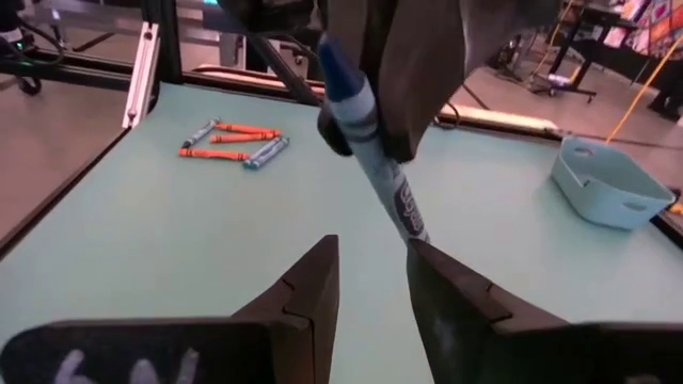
Operator: Approaching the orange-red crayon located at (236, 156) to sweep it over to the blue-grey crayon located at (349, 96): come at it from the left or right, in camera terms?
Robot: left
Operator: If the blue-grey crayon located at (349, 96) tows the orange-red crayon located at (236, 156) behind it, which way is the pair heading in the image, left or right?
Robot: right
Operator: From the camera's view, if the gripper moved a little leftward, would the space between it and the blue crayon located at (257, 161) get larger or smaller?
Robot: smaller
